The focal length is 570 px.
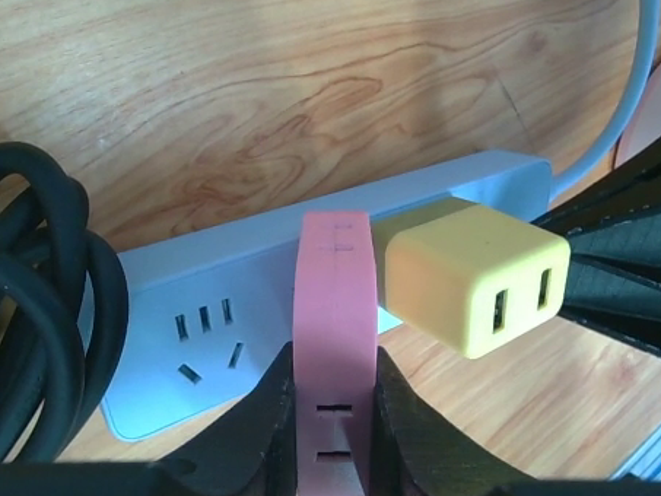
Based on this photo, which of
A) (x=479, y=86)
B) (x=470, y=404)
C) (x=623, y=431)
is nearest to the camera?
(x=479, y=86)

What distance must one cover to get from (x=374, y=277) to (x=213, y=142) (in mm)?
71

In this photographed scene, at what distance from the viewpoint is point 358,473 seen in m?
0.120

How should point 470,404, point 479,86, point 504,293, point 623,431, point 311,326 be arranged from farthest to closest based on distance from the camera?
point 623,431 > point 470,404 > point 479,86 > point 504,293 > point 311,326

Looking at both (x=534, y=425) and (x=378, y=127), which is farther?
(x=534, y=425)

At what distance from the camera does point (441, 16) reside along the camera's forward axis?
19.4 cm

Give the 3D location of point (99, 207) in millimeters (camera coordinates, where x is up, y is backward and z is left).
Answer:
(10, -149, 60)

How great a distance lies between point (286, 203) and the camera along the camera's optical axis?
182 millimetres

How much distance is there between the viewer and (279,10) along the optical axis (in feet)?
0.524

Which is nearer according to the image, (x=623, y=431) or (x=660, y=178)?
(x=660, y=178)

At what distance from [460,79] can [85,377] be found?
0.522 ft

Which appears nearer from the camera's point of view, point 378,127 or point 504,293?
point 504,293

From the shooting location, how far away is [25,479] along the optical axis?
33 millimetres

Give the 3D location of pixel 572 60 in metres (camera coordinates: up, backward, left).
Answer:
(0.079, -0.242, -0.102)

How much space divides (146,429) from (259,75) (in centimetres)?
10.0

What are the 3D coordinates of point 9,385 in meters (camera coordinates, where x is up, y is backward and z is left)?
(-0.029, -0.119, 0.068)

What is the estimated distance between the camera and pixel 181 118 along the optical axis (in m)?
0.154

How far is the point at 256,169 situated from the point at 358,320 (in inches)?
3.07

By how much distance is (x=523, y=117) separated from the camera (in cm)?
23.6

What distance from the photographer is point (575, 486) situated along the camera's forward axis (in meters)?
0.033

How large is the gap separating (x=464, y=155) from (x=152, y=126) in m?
0.122

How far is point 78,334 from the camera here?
114 mm

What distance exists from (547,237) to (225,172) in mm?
91
